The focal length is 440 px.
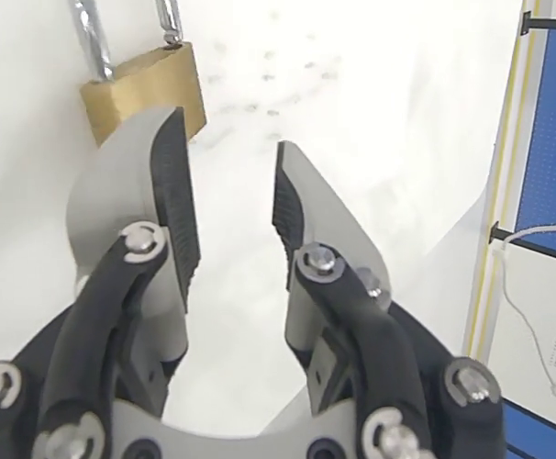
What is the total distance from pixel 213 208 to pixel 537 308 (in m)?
3.861

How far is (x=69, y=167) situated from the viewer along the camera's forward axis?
14.2cm

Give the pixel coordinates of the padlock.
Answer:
[144, 96]

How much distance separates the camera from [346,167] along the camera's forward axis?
0.286m

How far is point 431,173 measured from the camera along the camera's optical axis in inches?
16.35

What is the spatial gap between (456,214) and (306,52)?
0.381 meters

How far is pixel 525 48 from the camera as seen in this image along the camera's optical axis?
2696 mm

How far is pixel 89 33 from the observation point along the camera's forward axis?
12.3cm

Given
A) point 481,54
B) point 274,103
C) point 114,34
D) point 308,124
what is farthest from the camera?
point 481,54

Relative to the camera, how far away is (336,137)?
0.261 meters

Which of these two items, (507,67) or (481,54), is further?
(507,67)

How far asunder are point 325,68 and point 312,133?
36 mm

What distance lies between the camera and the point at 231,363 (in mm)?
271

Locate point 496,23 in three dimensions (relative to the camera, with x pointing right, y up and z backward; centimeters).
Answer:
(21.5, 19.9, -41.2)

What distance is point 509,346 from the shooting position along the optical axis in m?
4.049

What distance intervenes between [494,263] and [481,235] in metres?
0.506

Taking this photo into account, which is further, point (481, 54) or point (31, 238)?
point (481, 54)

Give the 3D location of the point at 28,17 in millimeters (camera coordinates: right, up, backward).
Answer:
(-72, 60, -113)
